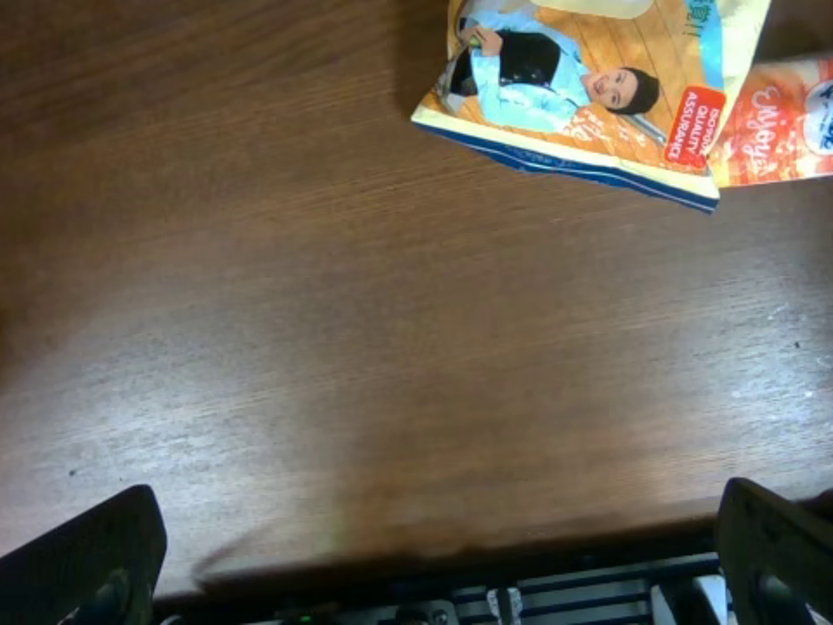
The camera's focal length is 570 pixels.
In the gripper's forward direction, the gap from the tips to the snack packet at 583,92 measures 0.16 meters.
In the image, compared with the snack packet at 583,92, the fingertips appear lower.
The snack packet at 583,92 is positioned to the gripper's right.
